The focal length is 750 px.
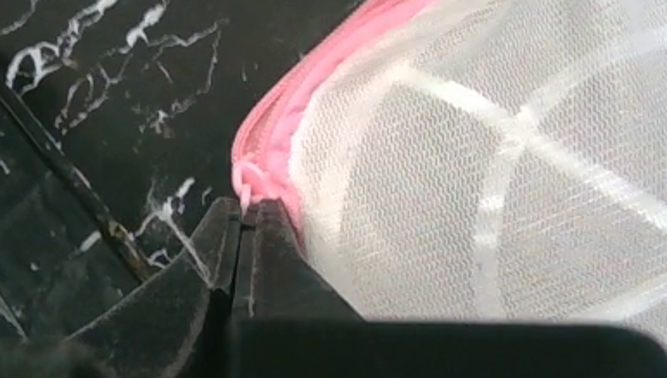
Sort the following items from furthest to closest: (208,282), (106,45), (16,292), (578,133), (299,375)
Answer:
1. (106,45)
2. (16,292)
3. (578,133)
4. (208,282)
5. (299,375)

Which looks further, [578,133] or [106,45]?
[106,45]

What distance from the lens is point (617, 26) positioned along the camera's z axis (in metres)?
0.141

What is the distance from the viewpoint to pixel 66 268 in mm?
391

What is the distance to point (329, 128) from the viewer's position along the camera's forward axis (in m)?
0.143

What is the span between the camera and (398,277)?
0.142 metres

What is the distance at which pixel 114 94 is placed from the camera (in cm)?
41.2

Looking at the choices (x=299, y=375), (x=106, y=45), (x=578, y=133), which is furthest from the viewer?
(x=106, y=45)

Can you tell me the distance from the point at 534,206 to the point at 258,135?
0.178ft

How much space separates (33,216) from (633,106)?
34.6 cm

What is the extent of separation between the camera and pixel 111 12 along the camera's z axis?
0.429m

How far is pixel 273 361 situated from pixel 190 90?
1.249 feet

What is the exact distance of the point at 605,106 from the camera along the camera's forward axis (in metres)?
0.140

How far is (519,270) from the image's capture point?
0.465 ft

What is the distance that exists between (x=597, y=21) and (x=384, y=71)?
0.040m

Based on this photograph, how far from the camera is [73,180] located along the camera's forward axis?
0.405m

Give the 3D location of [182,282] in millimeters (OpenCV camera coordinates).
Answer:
(-20, 12, 98)

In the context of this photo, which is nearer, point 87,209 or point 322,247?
point 322,247

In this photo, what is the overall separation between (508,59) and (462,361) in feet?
0.377

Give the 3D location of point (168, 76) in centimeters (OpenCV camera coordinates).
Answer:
(-9.2, -6.2, 40.7)

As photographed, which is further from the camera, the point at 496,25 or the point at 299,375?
the point at 496,25

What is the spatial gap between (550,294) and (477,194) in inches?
0.89

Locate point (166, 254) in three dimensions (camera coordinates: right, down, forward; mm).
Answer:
(-85, 33, 378)
